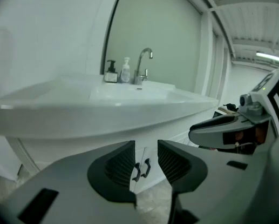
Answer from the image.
Prompt: I'd like to know the distance between the point at 167,87 and the point at 115,37. [m]
Response: Roughly 0.688 m

Prompt: How far from the camera would you say the point at 103,88 is? [m]
Response: Roughly 0.435 m

Prompt: Let me know the depth of the point at 102,88. [m]
Response: Roughly 0.430 m

Prompt: Who's farther from the camera here, the point at 141,133 or the point at 183,133?
Response: The point at 183,133

Prompt: distance from camera to the point at 167,87? [m]
Response: Roughly 0.778 m

Prompt: Is the point at 161,47 or is the point at 115,37 the farther one from the camera?
Response: The point at 161,47

Prompt: Estimate how far the point at 103,88 lies from the point at 102,88 in the physical scene. [m]
Response: Roughly 0.009 m

